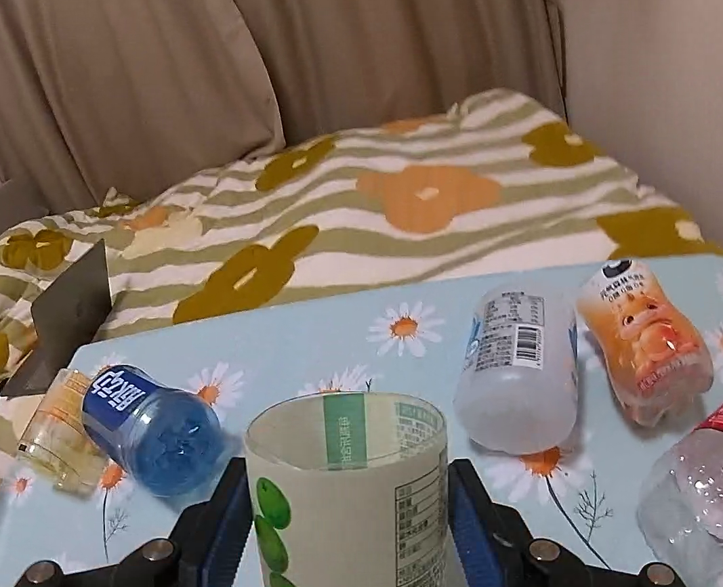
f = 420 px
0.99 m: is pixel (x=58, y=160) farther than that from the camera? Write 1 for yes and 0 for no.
1
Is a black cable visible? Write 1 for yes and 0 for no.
0
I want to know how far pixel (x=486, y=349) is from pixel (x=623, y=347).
0.077 m
